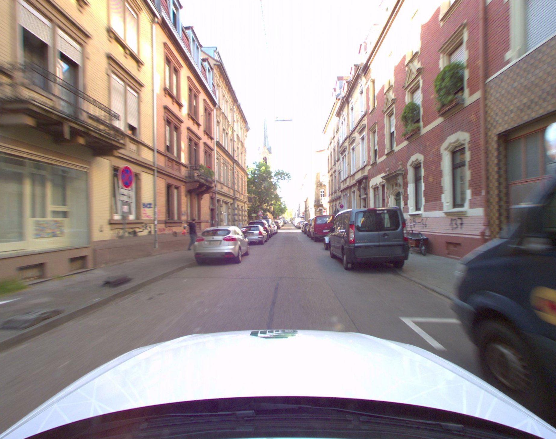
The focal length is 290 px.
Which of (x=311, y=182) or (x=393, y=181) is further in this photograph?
(x=311, y=182)

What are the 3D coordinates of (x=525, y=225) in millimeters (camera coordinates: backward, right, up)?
(-2195, 1821, -42)

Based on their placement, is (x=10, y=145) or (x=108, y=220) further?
(x=108, y=220)

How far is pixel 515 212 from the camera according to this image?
6.86ft

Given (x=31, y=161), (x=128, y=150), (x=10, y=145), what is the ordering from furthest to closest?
(x=128, y=150)
(x=31, y=161)
(x=10, y=145)

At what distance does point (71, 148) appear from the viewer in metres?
8.26

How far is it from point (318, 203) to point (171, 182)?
149 ft

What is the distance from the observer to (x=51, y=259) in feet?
24.6

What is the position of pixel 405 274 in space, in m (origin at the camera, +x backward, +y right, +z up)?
(-8.32, 3.58, -1.54)

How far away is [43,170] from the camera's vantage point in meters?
8.16

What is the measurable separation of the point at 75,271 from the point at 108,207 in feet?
8.12

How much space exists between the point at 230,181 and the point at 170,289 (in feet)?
81.8

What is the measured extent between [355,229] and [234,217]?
25.4 metres

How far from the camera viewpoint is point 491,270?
2.51 metres

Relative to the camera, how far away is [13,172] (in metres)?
7.23

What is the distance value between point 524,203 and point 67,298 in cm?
732

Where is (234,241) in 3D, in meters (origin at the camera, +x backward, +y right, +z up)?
(-10.91, -1.66, -0.83)

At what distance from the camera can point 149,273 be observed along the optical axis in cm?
733

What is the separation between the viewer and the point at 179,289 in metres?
6.96

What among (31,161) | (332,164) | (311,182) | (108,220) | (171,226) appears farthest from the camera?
(311,182)

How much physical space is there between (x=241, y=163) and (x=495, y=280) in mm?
36452

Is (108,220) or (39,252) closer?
(39,252)

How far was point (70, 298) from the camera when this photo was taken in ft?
19.2
